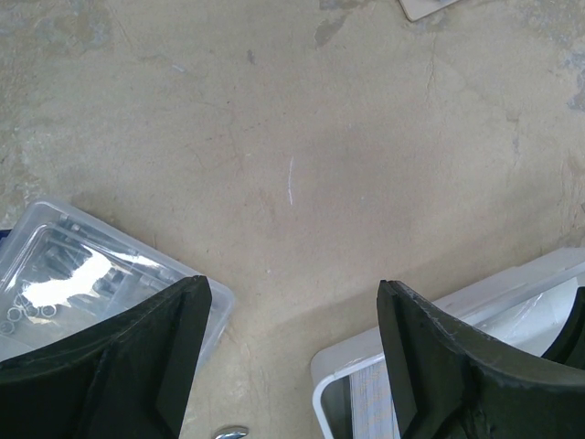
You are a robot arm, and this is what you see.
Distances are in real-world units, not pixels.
The estimated distance from pixel (247, 154) to pixel (479, 308) is 20.3 cm.
The distance between the lens and pixel (182, 237) is 28.8 cm.
Pixel (247, 154) is at a depth of 29.6 cm.
Pixel (87, 346) is at a depth of 8.3 cm.
By my estimate, pixel (251, 221) is 29.6 cm from the camera.
The distance from pixel (251, 221) to pixel (145, 285) is 8.6 cm.
